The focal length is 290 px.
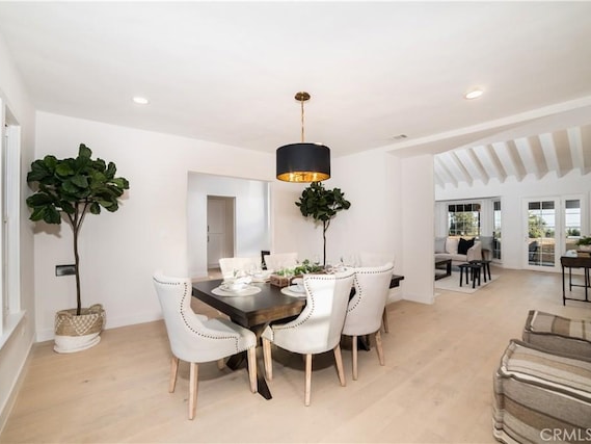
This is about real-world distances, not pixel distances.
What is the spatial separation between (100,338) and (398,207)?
4.89m

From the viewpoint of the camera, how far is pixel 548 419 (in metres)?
1.67

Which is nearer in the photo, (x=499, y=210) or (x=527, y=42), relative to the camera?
(x=527, y=42)

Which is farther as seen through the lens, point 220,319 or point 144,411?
point 220,319

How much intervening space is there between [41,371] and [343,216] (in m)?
4.71

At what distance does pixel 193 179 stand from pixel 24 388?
6.02 m

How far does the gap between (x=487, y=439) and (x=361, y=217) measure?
373 cm

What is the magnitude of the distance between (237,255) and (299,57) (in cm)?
675

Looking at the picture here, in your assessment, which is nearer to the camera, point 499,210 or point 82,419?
point 82,419

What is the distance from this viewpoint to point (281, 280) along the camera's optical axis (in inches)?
111

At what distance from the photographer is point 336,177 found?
576 centimetres

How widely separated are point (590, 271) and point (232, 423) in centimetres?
1002

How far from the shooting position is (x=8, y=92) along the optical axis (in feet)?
6.94

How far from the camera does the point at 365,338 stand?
10.3 ft

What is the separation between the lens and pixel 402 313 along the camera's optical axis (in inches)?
175

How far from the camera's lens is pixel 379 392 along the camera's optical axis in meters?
2.34

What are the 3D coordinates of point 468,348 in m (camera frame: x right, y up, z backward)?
(1.87, -1.37, -3.21)

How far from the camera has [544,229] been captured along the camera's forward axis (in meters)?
8.55

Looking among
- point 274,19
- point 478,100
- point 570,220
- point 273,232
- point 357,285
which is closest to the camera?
point 274,19

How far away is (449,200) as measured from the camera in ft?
33.8

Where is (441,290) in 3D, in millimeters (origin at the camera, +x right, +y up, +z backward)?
(2952, -1387, -5967)

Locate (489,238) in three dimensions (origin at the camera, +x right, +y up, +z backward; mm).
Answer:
(6070, -518, -9304)

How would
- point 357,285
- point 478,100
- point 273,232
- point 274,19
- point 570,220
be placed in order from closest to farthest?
point 274,19 < point 357,285 < point 478,100 < point 273,232 < point 570,220
